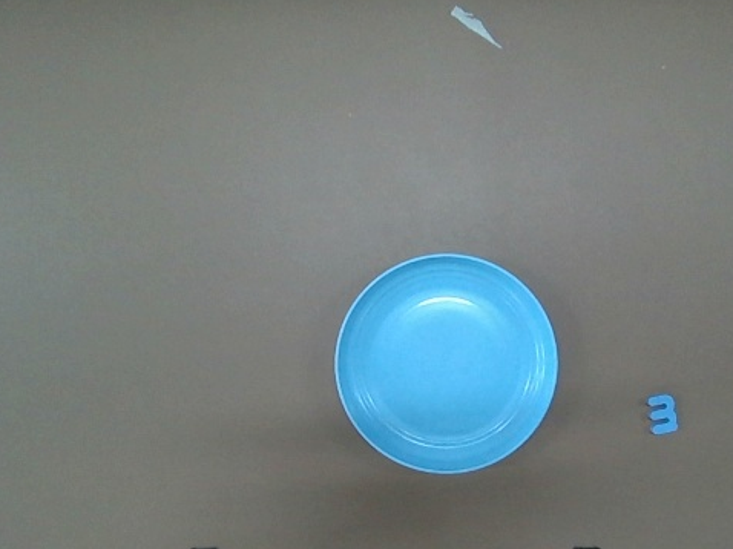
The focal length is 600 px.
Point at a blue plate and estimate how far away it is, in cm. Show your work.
Location: (447, 348)
Edge pixels: (335, 364), (557, 364)
Span in the image = 557 - 335 = 222 px
Physical span ≈ 19.9 cm
Distance from the camera = focal length · physical span / span in the image = 600 · 19.9 / 222 = 53.8 cm
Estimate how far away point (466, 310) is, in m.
0.547
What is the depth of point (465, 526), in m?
0.571
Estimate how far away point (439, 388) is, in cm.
55.2
